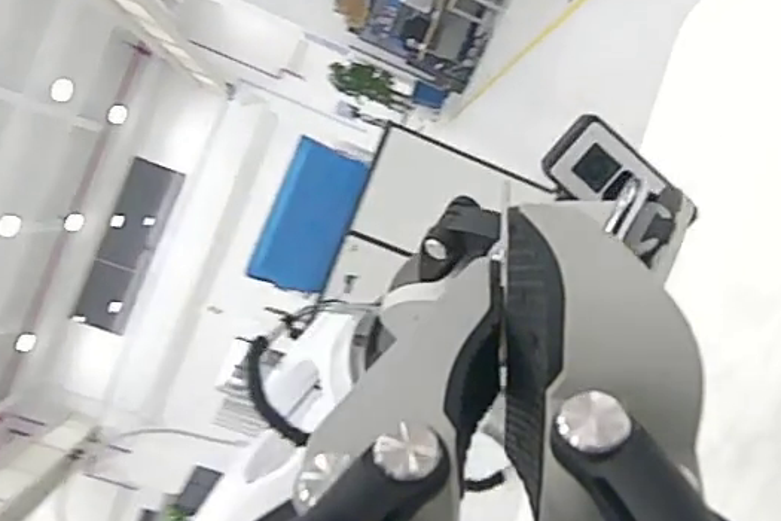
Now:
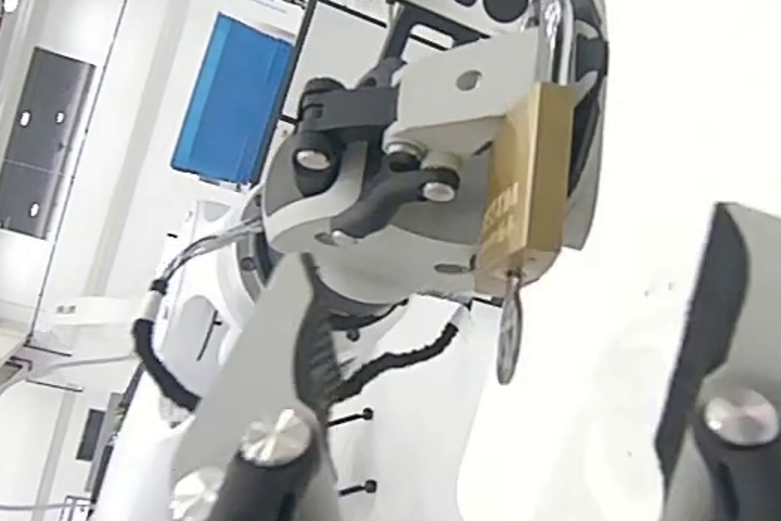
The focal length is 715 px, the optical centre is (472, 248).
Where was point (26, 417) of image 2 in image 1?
[79, 512]
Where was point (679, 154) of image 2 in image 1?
[710, 284]
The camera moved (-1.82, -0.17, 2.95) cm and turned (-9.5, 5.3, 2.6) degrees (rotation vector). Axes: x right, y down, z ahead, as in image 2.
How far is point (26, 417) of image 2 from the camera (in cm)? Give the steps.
Match in image 1: (79, 512)
Lens distortion: too large to triangulate
Estimated depth ≈ 550.2 cm
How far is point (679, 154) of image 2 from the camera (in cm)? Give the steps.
Match in image 1: (710, 284)
Lens distortion: small
With the camera's turn undone = (710, 284) rotated by (9.5, -5.3, -2.6) degrees = (638, 156)
Parallax in x = 638 − 679 = -41 px
Pixels from centre = 638 − 472 = 166 px
Depth = (focal length × move right − pixels from centre × move ahead) / parallax = (715 × (-1.82) − 166 × 2.95) / (-41) = (-1301.3 − 489.7) / (-41) = -1791 / (-41) = 43.7 cm
